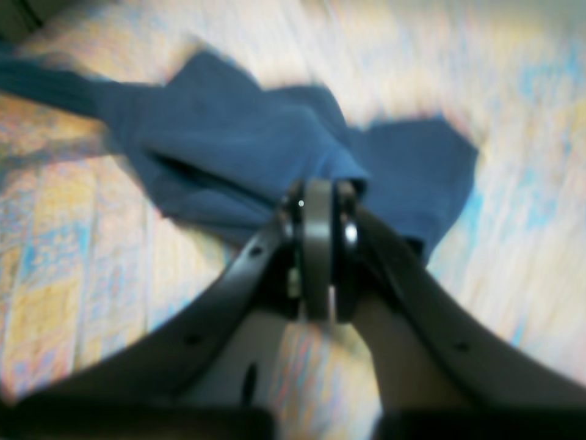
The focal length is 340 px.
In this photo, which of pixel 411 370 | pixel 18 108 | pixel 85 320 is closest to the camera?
pixel 411 370

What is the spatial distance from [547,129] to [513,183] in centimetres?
10.0

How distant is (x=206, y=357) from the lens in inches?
2.19

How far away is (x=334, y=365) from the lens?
0.306 meters

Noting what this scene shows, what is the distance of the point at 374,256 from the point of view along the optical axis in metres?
0.081

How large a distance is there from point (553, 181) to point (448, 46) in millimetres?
291

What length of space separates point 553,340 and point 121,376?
0.341m

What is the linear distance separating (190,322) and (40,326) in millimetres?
454

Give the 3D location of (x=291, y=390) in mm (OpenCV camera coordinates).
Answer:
(0, 155, 306)

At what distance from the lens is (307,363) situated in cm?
31.4

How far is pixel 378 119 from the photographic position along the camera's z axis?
0.461m

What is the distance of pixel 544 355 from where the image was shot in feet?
0.866

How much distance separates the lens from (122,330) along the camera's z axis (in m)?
0.382

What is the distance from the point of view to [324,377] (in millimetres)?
303

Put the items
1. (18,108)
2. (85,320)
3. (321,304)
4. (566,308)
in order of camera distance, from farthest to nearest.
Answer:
1. (18,108)
2. (85,320)
3. (566,308)
4. (321,304)

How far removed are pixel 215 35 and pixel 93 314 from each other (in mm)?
565

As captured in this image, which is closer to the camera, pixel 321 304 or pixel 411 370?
pixel 411 370

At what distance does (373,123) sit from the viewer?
1.495ft

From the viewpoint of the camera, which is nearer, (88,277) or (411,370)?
(411,370)

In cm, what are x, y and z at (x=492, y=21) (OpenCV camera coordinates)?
(32.7, -32.5, 51.6)

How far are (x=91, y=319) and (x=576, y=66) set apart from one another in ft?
2.311

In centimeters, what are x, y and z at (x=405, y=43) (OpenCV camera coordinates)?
(18.7, -29.4, 54.1)

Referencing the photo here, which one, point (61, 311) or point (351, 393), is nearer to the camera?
point (351, 393)
